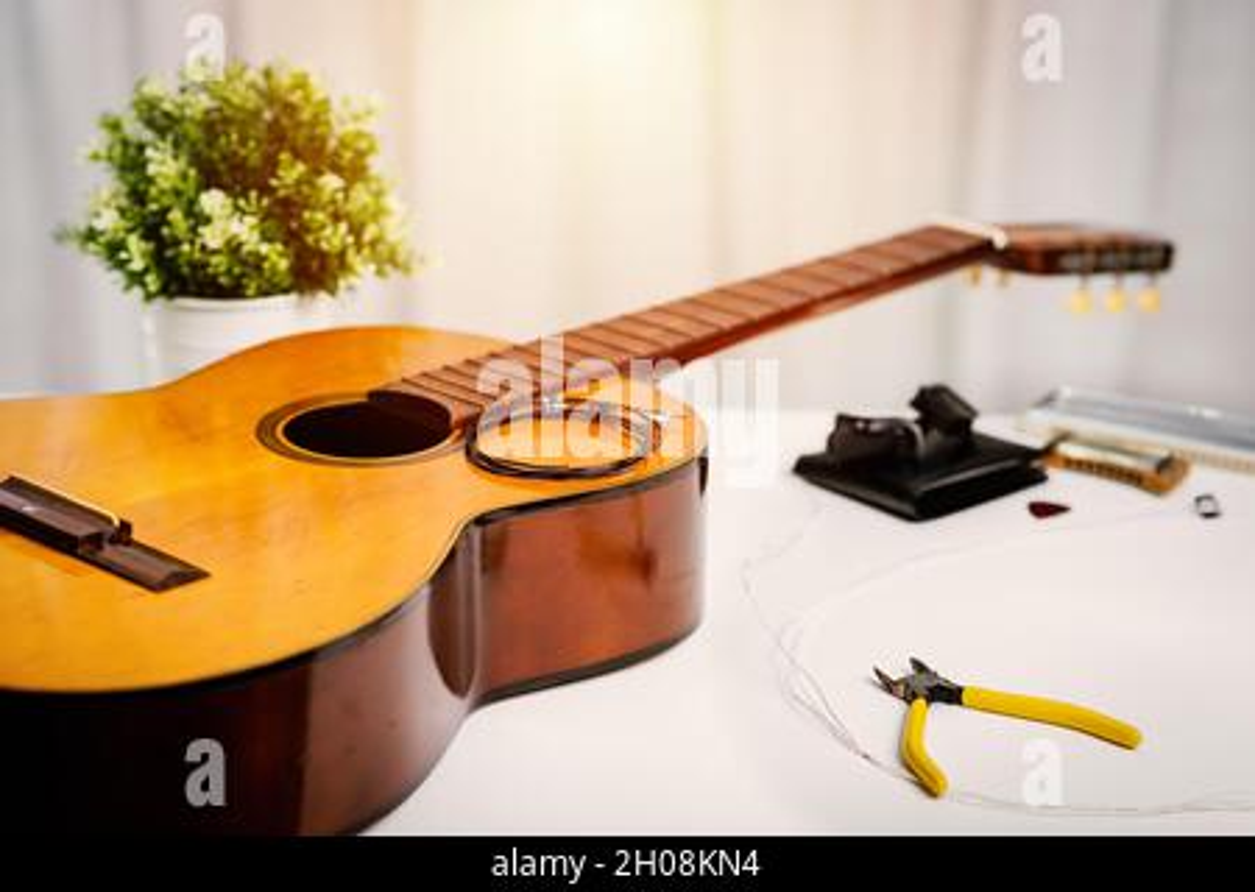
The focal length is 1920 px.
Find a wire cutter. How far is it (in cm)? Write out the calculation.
Location: (985, 703)
Edge pixels: (885, 689), (1139, 731)
Size in pixels = sqrt((1139 - 885)^2 + (731 - 689)^2) = 257 px
Real size ≈ 12.1 cm
Distance from the camera = focal length * real size / size in pixels = 1920 * 12.1 / 257 = 90.4 cm
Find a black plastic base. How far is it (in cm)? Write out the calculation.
Location: (930, 483)
Edge pixels: (799, 475), (1044, 472)
Size in pixels = sqrt((1044 - 799)^2 + (475 - 472)^2) = 245 px
Real size ≈ 14.1 cm
Distance from the camera = focal length * real size / size in pixels = 1920 * 14.1 / 245 = 110.5 cm
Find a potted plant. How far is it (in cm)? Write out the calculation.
Location: (238, 207)
Edge pixels: (82, 249), (375, 165)
Size in pixels = sqrt((375 - 82)^2 + (249 - 165)^2) = 305 px
Real size ≈ 17.9 cm
Distance from the camera = focal length * real size / size in pixels = 1920 * 17.9 / 305 = 112.7 cm
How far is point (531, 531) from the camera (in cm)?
89.3
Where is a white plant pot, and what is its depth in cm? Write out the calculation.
Location: (227, 327)
Edge pixels: (146, 344), (350, 302)
Size in pixels = sqrt((350 - 146)^2 + (344 - 302)^2) = 208 px
Real size ≈ 12.2 cm
Distance from the camera = focal length * real size / size in pixels = 1920 * 12.2 / 208 = 112.6 cm
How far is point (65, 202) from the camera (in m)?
1.401
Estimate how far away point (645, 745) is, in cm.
88.1
